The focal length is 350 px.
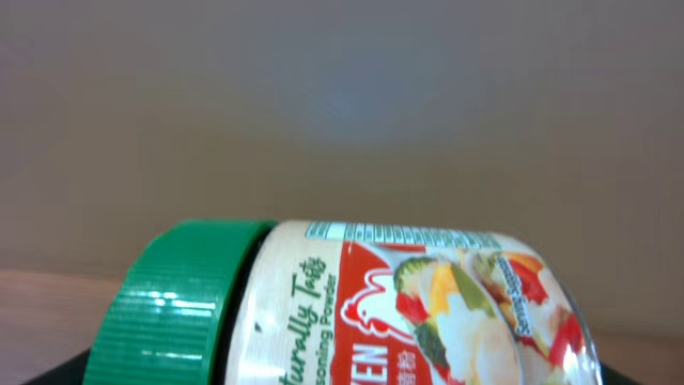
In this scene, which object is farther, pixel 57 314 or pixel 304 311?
pixel 57 314

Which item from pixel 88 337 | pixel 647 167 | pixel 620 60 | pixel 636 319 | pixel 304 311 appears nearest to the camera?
pixel 304 311

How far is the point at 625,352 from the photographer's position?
236 mm

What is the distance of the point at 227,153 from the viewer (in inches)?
7.73

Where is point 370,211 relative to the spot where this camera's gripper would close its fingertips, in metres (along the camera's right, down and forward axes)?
(0.019, -0.023, 0.115)

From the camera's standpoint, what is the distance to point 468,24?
6.10 inches

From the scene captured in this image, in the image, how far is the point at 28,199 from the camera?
0.221m

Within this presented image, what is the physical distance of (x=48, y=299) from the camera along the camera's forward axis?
0.754 ft

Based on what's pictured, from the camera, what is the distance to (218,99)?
0.181 m

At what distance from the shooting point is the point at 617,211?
199 millimetres

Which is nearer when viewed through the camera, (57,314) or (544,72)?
(544,72)

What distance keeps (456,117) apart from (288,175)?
97 mm

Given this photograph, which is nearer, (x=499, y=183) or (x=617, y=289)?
(x=499, y=183)

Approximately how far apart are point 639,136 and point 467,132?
87mm

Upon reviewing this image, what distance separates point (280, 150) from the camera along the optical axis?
0.193 metres

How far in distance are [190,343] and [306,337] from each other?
2.1 centimetres

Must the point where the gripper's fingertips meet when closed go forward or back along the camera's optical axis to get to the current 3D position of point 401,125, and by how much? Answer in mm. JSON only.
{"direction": "forward", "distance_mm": 87}

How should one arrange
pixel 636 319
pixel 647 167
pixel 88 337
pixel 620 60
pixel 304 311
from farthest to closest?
pixel 636 319
pixel 88 337
pixel 647 167
pixel 620 60
pixel 304 311

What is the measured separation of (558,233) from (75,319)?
308 millimetres

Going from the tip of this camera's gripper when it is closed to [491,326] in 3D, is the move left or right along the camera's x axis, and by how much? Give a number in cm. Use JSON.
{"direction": "right", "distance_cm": 2.9}

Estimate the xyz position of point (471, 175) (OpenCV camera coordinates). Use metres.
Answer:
(0.074, -0.009, 0.193)

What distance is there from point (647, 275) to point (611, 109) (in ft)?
0.411

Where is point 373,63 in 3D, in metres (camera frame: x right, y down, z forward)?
(0.017, -0.061, 0.166)

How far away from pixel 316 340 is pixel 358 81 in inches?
5.37

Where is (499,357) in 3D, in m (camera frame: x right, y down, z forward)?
(0.029, 0.030, 0.062)

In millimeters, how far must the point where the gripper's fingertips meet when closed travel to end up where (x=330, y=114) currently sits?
114

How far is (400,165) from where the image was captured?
0.633 ft
